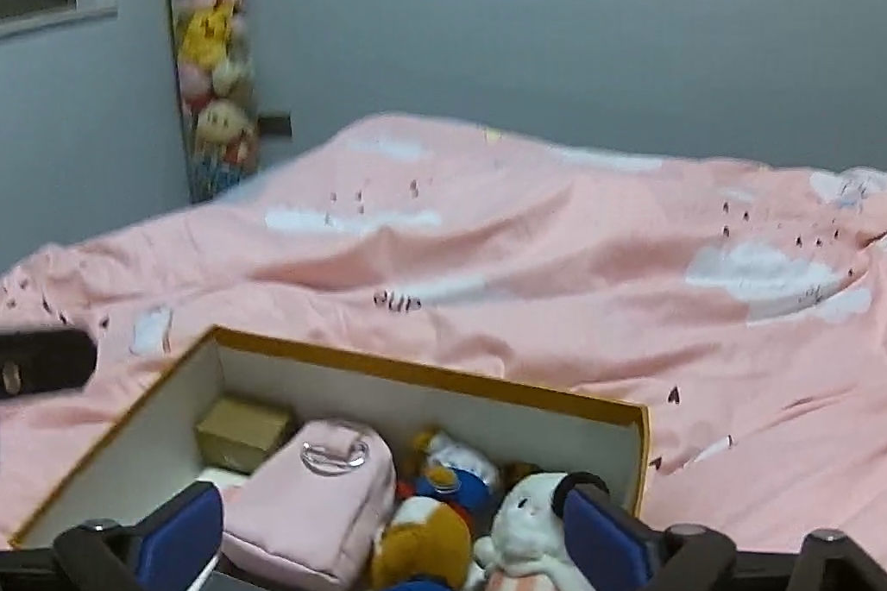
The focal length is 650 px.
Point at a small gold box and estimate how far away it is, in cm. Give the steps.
Pixel: (241, 433)
Endpoints: (233, 470), (250, 401)
Apparent size = √((250 - 233)² + (470 - 401)²) = 71 px
True size ≈ 5.0 cm
Distance from the camera = focal length · true size / apparent size = 650 · 5.0 / 71 = 45.8 cm
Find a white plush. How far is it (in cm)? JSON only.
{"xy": [524, 542], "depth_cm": 33.0}
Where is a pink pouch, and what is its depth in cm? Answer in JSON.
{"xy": [303, 522], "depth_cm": 36.3}
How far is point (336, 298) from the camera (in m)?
0.656
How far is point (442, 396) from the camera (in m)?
0.397
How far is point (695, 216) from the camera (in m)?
0.686
